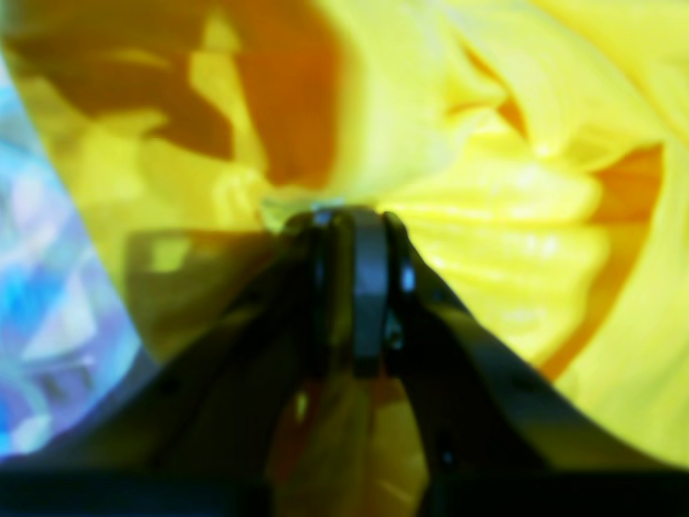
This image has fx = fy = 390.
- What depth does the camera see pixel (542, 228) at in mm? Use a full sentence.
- The distance from the camera to pixel (542, 228) is 134 millimeters.
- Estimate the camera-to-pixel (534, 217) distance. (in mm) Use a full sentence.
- The camera sees pixel (534, 217) at a depth of 133 millimeters.
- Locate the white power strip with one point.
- I'd need a view that shows the white power strip, and this one doesn't.
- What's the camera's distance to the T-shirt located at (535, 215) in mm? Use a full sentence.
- The camera sees the T-shirt located at (535, 215) at a depth of 134 millimeters.
